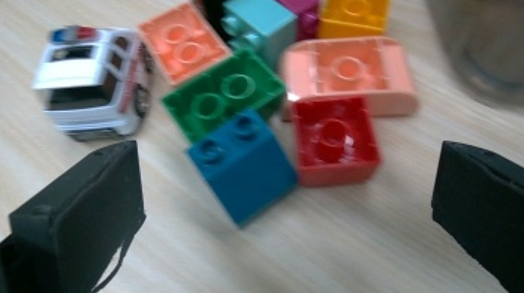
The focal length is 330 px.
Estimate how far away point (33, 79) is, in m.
0.191
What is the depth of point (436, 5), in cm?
18.8
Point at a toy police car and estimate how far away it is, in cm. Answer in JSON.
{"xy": [92, 79], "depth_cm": 13.8}
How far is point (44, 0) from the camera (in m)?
0.225
